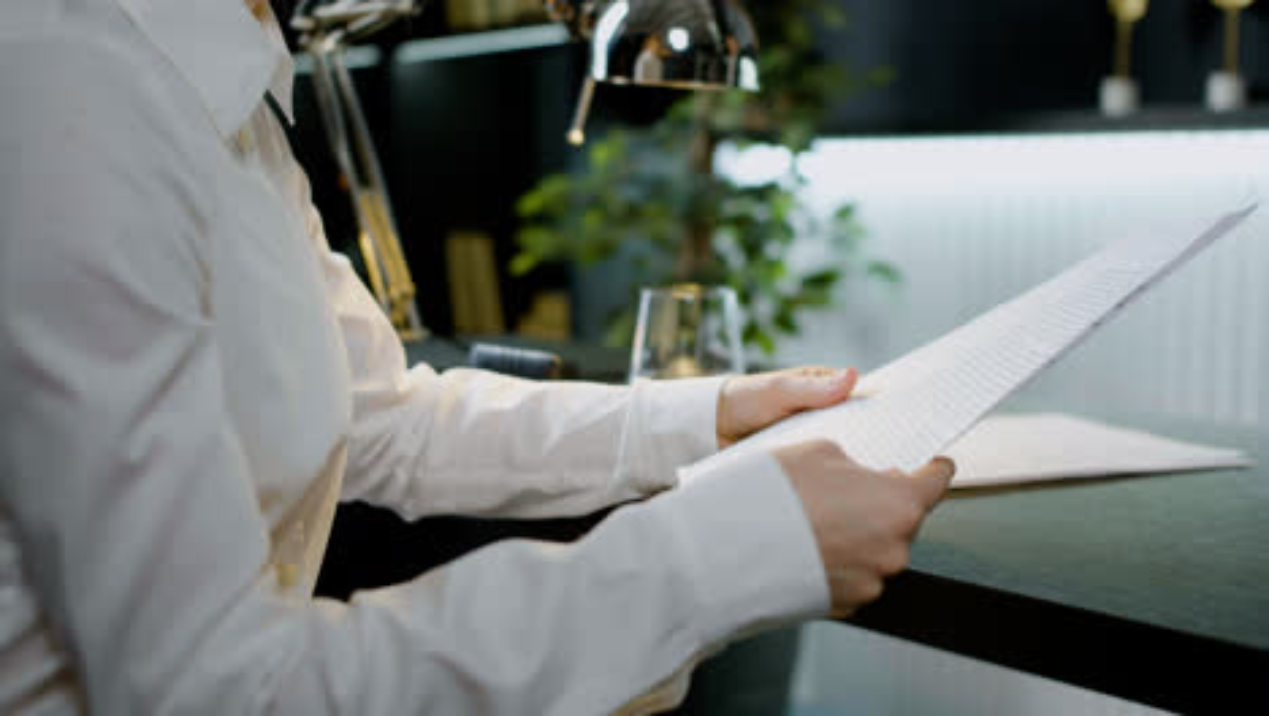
The distance separating the spot at x=226, y=6 and the white document at x=980, y=356 is roughly 387 millimetres.
Of the pair the white document at x=980, y=356 and the spot at x=96, y=410, the one farther out is the white document at x=980, y=356.
The depth offset of the spot at x=372, y=386 relative to the spot at x=96, y=608 is 313 millimetres.
The spot at x=226, y=6 sits 807 millimetres from the camera.
The 3D distance between the spot at x=96, y=410 and the spot at x=372, y=386 comes to 327 millimetres.
